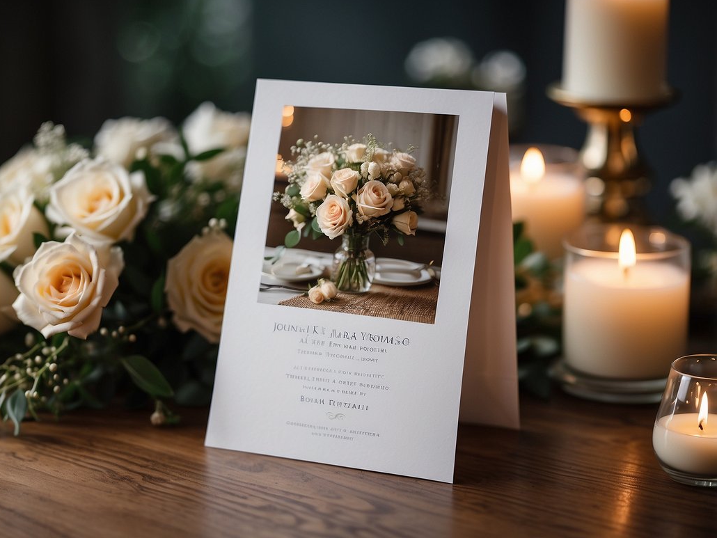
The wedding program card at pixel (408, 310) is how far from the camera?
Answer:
About 22.4 in.
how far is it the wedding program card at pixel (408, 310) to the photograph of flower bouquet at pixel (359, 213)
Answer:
About 2.0 in.
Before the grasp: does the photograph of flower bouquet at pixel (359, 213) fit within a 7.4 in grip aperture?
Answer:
Yes.
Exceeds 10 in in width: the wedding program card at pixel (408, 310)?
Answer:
No.
